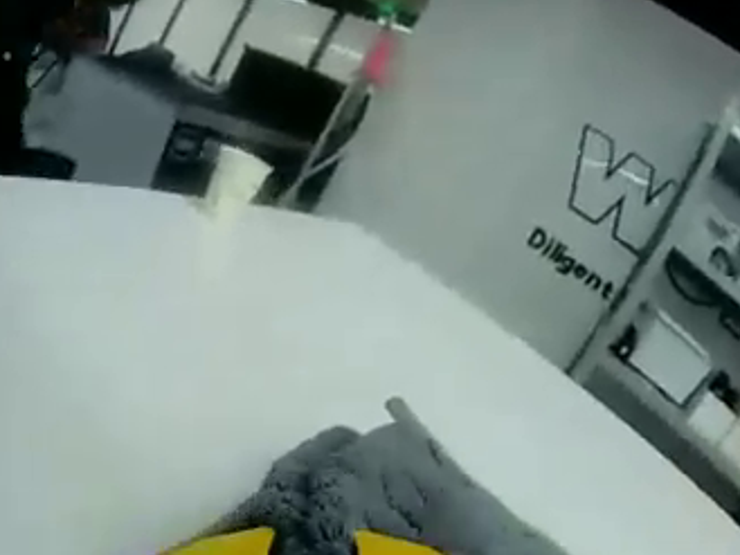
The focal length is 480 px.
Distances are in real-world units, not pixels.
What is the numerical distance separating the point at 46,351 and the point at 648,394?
2.103m

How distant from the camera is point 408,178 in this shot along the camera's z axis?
8.495ft

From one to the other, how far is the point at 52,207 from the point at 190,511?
0.335 meters

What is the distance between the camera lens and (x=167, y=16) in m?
3.982

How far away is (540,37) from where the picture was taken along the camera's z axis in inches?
88.72

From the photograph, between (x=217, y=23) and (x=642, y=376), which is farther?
(x=217, y=23)

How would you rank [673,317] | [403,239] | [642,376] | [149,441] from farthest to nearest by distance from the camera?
[403,239], [673,317], [642,376], [149,441]

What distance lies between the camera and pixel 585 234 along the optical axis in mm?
2287

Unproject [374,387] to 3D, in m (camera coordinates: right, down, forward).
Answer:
(0.005, 0.094, 0.400)

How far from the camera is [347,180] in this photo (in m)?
2.688

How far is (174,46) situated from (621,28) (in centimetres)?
383.9

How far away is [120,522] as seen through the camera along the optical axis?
0.531ft

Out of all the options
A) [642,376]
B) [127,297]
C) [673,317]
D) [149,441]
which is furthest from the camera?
[673,317]

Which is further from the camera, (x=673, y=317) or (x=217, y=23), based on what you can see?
(x=217, y=23)

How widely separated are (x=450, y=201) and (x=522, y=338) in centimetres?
81.9

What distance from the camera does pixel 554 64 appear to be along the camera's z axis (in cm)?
225.8

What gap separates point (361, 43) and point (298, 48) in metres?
0.545

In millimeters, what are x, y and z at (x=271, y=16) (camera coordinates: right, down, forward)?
(-754, -2232, 3546)

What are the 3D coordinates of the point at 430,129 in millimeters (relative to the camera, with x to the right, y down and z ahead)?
(347, -810, 2514)

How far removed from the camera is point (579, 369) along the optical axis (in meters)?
1.822

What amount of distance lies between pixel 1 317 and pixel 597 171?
254.1 cm

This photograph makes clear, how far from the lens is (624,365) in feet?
5.938

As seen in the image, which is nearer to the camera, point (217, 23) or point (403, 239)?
point (403, 239)
